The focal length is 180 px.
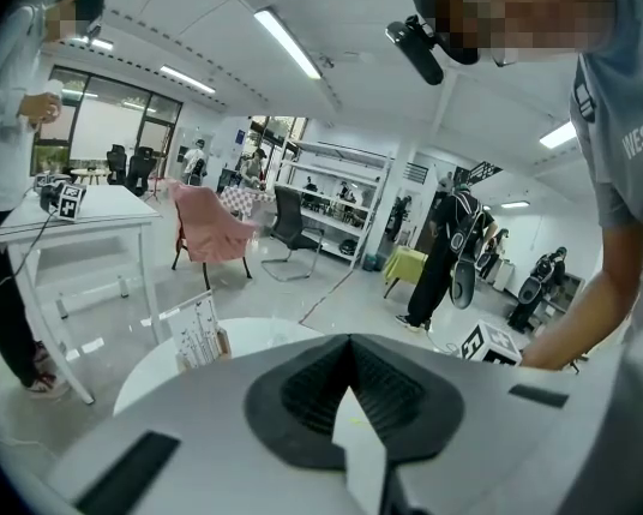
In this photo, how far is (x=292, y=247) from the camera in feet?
6.23

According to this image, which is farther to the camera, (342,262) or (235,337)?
(342,262)

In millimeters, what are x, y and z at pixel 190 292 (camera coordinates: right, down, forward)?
(-1128, 302, 1399)

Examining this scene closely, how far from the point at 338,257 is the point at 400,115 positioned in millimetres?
2926

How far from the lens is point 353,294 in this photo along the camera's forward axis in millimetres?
2158

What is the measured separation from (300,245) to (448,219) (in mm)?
1490

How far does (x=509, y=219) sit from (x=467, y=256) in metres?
4.46

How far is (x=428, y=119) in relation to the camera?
7.513 feet

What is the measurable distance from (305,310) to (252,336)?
1277 millimetres

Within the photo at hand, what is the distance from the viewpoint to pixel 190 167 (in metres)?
3.54

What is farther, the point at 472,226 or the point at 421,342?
the point at 421,342

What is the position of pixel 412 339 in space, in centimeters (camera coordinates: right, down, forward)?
(87.3, 82.2, 156.7)

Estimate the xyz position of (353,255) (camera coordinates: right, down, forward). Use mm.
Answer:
(549, -40, 3093)

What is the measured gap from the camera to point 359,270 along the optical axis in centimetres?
297.5

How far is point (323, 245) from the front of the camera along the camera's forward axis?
10.286 feet

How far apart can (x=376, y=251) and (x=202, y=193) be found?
9.601 ft

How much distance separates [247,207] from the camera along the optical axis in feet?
8.09

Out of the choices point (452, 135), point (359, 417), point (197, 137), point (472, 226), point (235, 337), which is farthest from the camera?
point (197, 137)

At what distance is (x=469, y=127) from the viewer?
192.8 cm

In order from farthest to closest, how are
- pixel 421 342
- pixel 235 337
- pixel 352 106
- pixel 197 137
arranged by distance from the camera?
pixel 197 137 → pixel 352 106 → pixel 421 342 → pixel 235 337

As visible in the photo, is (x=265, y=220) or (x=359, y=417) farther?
(x=265, y=220)

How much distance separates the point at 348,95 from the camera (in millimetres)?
2488

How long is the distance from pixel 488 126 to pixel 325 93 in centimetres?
272.5
